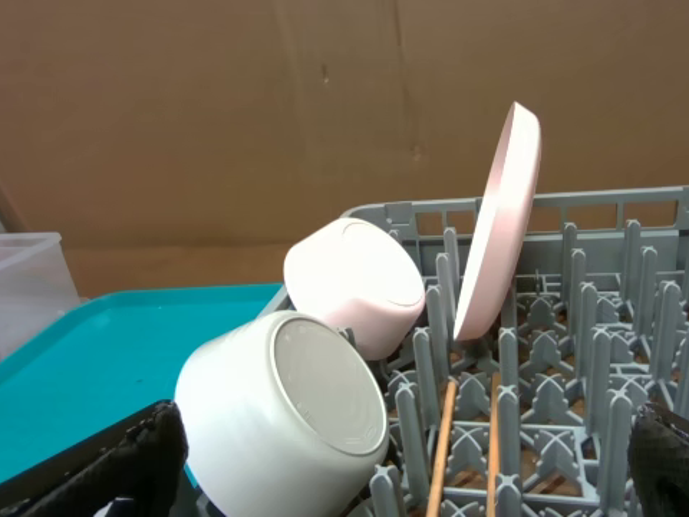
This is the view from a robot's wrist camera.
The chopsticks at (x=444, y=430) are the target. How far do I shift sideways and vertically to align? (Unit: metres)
Right 0.025 m / down 0.161 m.
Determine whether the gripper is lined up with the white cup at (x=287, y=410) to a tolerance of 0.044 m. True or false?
False.
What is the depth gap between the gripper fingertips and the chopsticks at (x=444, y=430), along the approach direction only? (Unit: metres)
0.161 m.
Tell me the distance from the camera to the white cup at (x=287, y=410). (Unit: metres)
0.207 m.
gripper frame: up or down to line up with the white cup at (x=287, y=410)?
Down.
